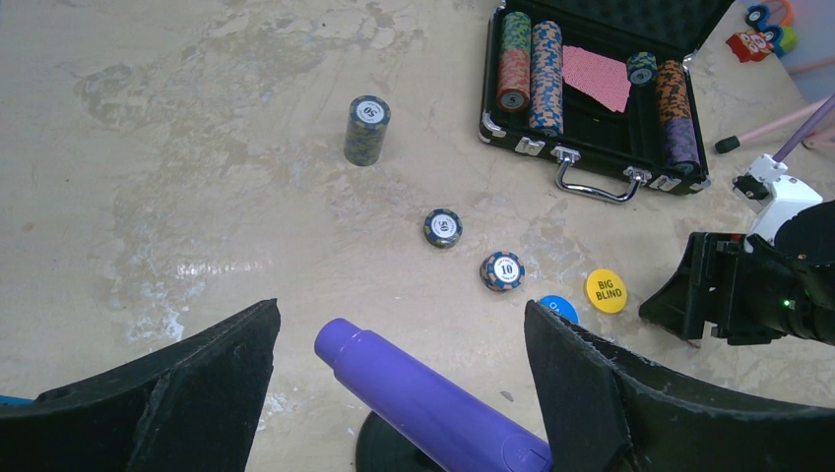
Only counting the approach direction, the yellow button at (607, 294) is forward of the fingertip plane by 18.1 centimeters.
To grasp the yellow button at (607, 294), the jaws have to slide right.
